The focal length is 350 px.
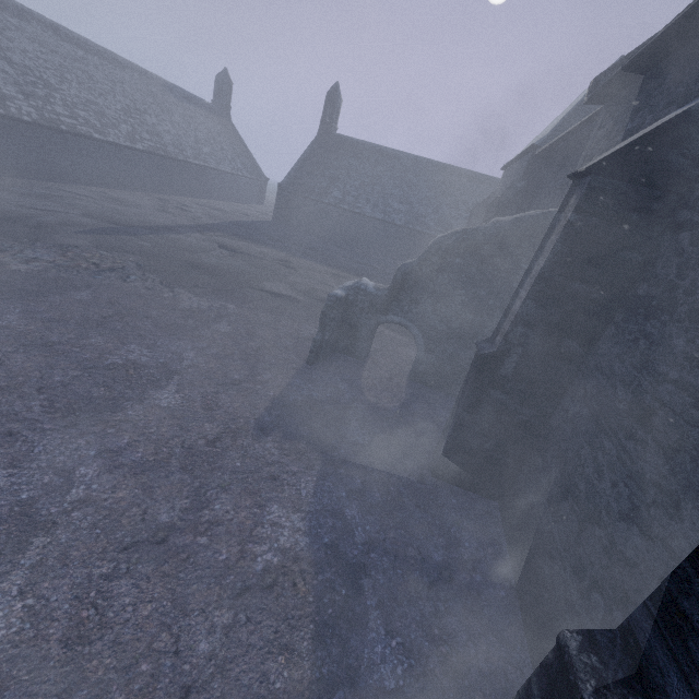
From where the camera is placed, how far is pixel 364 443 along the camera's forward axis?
6145 mm

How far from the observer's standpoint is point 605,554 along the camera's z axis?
3.15 m

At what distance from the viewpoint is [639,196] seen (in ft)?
12.9

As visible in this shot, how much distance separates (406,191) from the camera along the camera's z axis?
31.7m

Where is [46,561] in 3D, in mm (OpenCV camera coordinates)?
(-2835, 1987, 3270)

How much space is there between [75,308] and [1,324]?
142cm

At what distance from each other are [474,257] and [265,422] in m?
5.61

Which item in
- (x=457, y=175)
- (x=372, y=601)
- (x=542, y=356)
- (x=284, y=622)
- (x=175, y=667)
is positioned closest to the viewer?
(x=175, y=667)

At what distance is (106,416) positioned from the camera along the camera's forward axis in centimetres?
510

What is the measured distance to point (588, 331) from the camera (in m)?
4.53

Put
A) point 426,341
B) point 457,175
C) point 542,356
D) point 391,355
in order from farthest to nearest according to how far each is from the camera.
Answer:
point 457,175 > point 391,355 > point 426,341 > point 542,356

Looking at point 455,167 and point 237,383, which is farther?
point 455,167

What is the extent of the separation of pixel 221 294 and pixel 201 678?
975cm

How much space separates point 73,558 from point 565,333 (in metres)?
6.05

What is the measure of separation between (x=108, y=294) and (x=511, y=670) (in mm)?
10457

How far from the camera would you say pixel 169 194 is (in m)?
29.5

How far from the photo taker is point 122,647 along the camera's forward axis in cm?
287

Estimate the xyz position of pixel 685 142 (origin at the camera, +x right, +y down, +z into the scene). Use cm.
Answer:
(352, -217, 366)

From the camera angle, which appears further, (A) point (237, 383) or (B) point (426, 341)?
(B) point (426, 341)

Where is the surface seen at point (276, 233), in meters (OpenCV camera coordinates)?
(-5.44, -8.72, 26.19)

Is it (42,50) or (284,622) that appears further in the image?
(42,50)

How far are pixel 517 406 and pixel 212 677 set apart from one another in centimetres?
460

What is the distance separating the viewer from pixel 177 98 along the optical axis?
111 feet
